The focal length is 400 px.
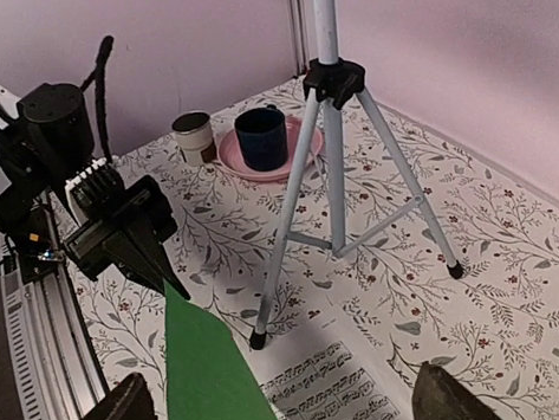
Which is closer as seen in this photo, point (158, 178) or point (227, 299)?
point (227, 299)

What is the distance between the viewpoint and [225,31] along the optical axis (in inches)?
35.07

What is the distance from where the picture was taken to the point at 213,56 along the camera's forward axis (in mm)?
909

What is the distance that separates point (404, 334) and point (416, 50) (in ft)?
1.78

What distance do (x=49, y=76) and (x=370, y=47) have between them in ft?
2.28

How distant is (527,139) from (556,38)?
0.19m

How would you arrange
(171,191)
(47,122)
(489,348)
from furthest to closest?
(171,191), (489,348), (47,122)

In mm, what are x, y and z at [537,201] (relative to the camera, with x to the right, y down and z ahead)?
(433, -9, 583)

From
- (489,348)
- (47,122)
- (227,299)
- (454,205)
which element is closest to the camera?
(47,122)

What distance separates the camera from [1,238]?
68.3cm

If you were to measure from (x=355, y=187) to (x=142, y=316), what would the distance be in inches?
15.50

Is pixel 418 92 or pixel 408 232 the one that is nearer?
pixel 408 232

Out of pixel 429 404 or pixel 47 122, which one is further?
pixel 47 122

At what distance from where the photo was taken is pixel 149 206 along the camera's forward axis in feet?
1.15

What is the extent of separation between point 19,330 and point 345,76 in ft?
1.92

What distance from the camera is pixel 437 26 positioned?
645mm

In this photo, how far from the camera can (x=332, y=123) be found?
39.1 cm

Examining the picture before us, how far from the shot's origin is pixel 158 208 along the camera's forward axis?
362 mm

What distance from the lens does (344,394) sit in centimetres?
42.1

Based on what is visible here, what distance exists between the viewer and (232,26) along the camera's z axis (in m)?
0.89

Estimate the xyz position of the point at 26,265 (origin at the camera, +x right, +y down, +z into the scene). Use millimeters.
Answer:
(-445, 104, 612)

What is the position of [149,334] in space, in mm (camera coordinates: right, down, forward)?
(-174, 168, 507)

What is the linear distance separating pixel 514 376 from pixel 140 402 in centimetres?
46.0
